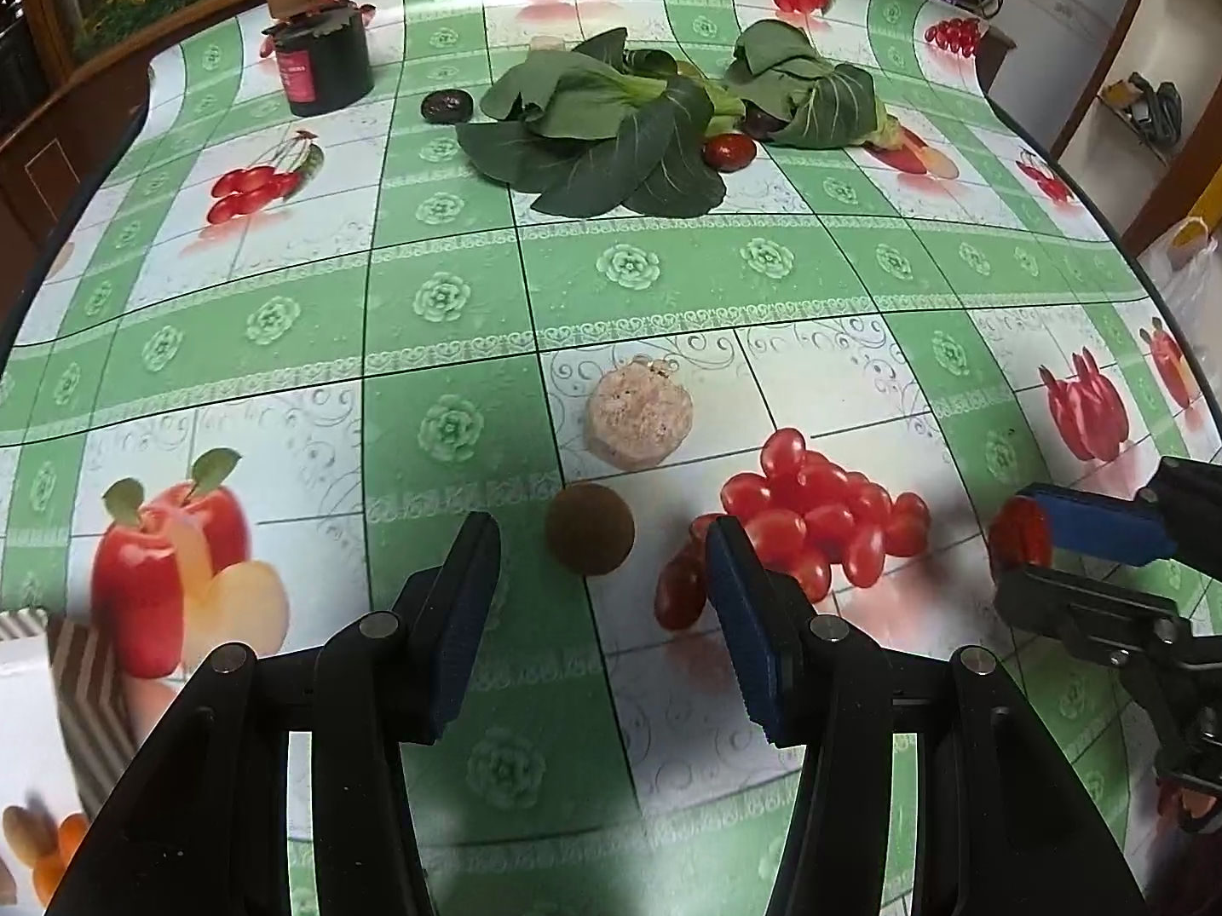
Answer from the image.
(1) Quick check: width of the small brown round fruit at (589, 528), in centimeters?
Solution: ~2.6 centimeters
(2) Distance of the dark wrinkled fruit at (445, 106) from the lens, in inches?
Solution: ~8.9 inches
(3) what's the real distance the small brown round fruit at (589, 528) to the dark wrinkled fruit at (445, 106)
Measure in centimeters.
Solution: ~21.9 centimeters
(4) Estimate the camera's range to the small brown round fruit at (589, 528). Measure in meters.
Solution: ~0.135 meters
